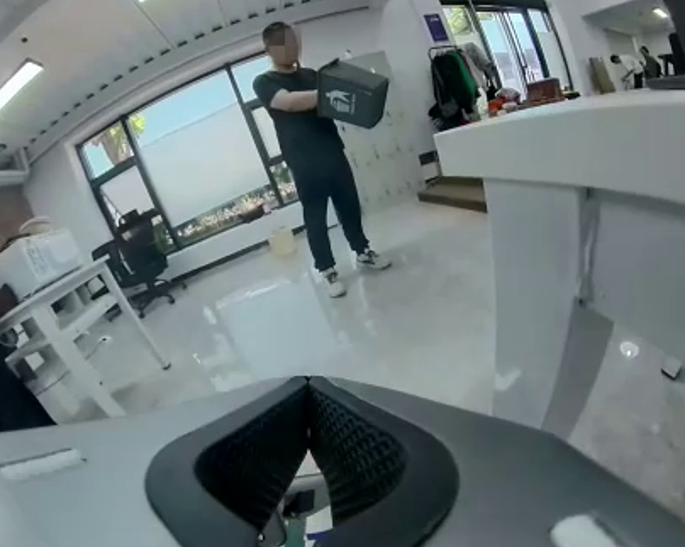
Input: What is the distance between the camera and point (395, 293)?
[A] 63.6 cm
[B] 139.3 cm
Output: B
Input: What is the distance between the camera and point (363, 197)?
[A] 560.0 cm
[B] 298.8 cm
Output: B
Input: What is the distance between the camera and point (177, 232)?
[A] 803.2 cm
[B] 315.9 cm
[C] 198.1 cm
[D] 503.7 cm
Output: B
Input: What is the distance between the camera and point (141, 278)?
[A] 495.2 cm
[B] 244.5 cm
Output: B
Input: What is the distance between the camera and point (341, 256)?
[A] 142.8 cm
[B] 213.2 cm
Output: B
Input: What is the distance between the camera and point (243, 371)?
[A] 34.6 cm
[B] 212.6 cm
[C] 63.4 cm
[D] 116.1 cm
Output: D
